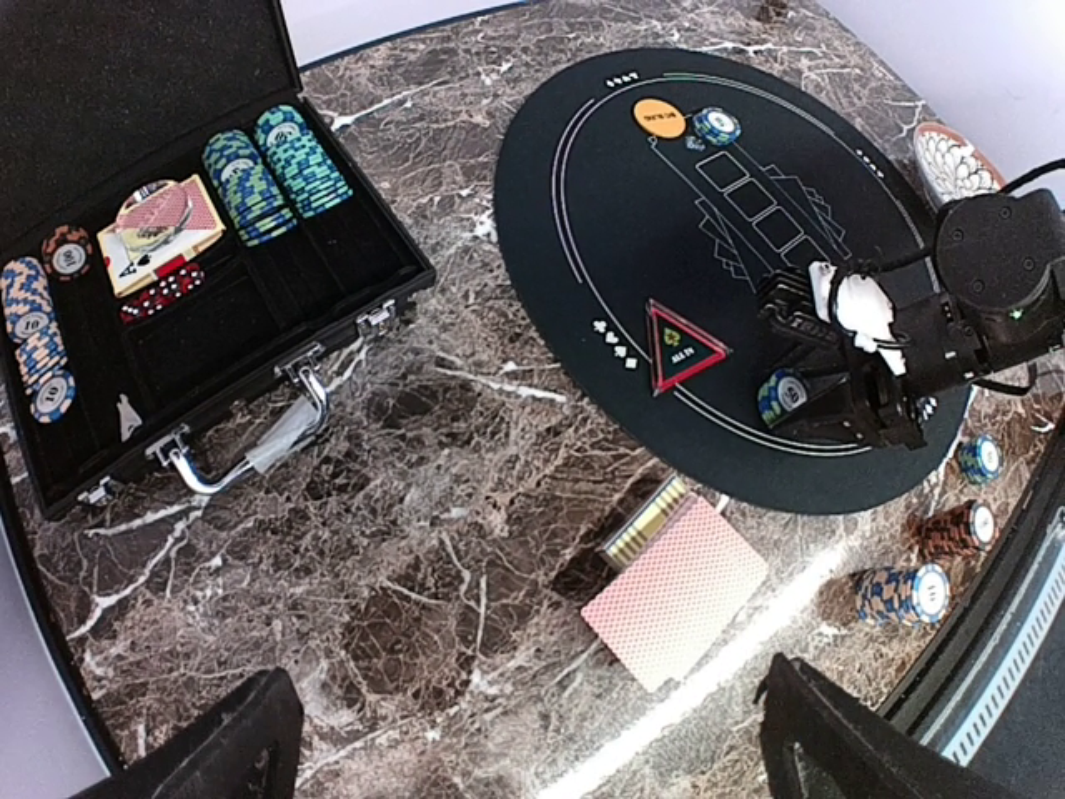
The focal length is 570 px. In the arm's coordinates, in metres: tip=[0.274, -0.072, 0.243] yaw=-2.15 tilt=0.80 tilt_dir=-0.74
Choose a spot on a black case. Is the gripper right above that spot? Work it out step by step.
Black case: at (117, 87)
Spot straight below the gripper: (466, 641)
Gap right in the picture ≈ -0.266 m
Gap up in the picture ≈ 0.332 m
Picture right, in the arm's axes = (cos(yaw), sin(yaw)) = (cos(-2.15), sin(-2.15)) = (-0.547, -0.837)
Picture up, in the arm's axes = (-sin(yaw), cos(yaw)) = (0.837, -0.547)
Move = gap right · picture right + gap up · picture up = -0.266 · (-0.547, -0.837) + 0.332 · (0.837, -0.547) = (0.423, 0.041) m
Target = tip + move = (0.274, -0.072) + (0.423, 0.041) = (0.697, -0.031) m
Length of the move = √(0.423² + 0.041²) = 0.425 m
Lined up (within 0.02 m)? 0.425 ≥ 0.02, so no
